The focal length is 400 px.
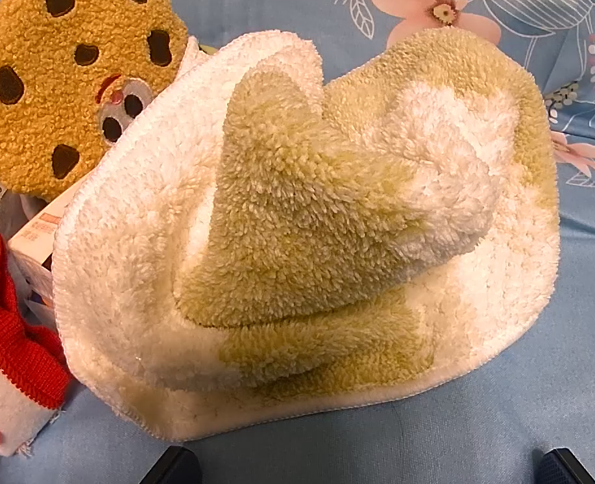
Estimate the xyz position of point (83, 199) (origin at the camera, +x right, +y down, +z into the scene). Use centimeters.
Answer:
(-5.5, -1.4, 9.2)

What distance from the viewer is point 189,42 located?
19.0 centimetres

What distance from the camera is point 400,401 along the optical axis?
109 millimetres

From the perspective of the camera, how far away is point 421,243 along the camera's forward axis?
0.263ft

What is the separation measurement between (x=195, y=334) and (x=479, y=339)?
82mm

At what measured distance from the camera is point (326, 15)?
25.1 centimetres

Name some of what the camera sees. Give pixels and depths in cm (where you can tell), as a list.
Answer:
- cookie plush [63,73]
- towel [323,230]: 8.3 cm

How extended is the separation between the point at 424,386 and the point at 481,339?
23 mm

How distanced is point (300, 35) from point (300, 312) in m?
0.23

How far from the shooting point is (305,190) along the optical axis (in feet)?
0.26

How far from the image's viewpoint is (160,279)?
3.71 inches

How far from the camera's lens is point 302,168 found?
7.8 centimetres

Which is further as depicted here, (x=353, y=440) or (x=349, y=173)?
(x=353, y=440)

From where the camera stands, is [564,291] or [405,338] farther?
[564,291]

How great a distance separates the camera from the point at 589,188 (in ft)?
0.59

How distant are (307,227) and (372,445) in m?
0.06

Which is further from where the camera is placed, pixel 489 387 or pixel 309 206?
pixel 489 387

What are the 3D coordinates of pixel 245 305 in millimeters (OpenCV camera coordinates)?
(-13, 15, 95)
